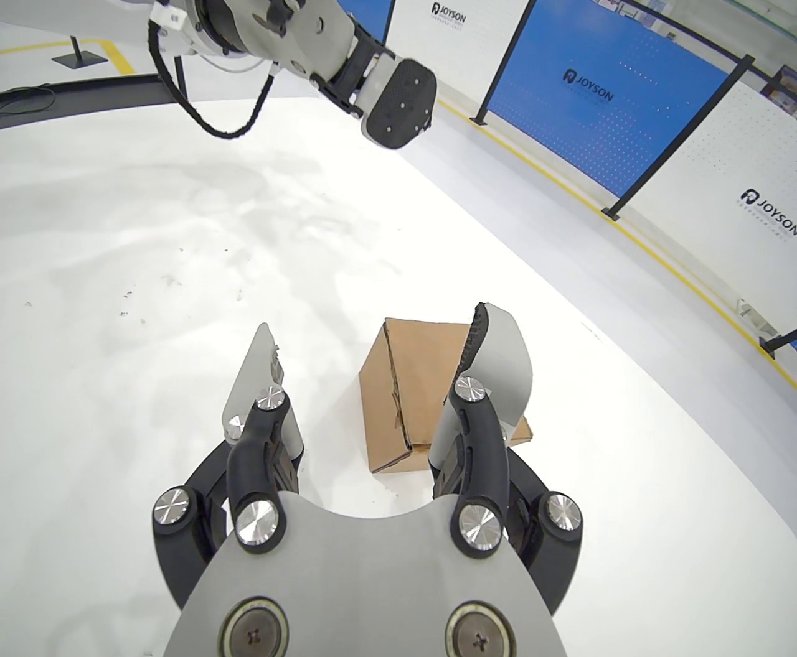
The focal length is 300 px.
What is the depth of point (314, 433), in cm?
22.6
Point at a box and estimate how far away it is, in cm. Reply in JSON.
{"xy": [408, 370], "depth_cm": 17.8}
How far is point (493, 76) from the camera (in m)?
2.283
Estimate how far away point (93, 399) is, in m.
0.207
